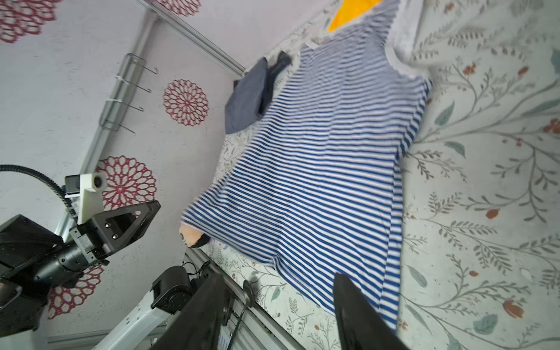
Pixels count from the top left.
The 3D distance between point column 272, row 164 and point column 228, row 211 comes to 155 millimeters.
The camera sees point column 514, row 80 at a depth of 224 millimeters.
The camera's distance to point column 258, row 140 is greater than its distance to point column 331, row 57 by 115 millimeters.
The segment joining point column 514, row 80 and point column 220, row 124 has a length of 859 millimeters.
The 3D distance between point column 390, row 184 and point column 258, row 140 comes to 377 millimeters.
